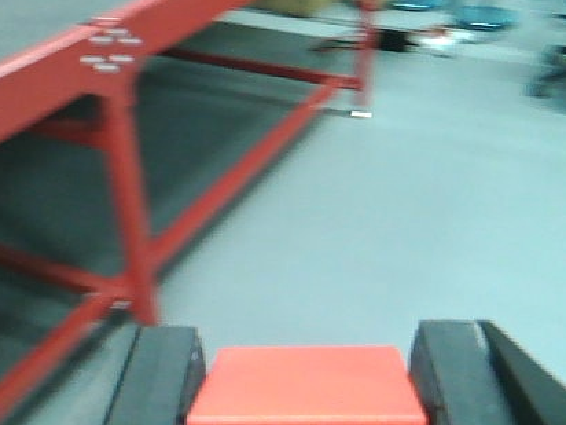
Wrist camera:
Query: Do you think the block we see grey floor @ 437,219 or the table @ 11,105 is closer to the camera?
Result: table
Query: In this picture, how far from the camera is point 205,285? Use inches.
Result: 68.0
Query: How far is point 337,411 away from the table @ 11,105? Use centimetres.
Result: 99.5
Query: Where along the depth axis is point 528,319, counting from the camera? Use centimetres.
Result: 159.3
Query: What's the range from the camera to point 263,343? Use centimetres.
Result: 155.3
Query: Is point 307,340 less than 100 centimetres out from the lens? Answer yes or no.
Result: No.
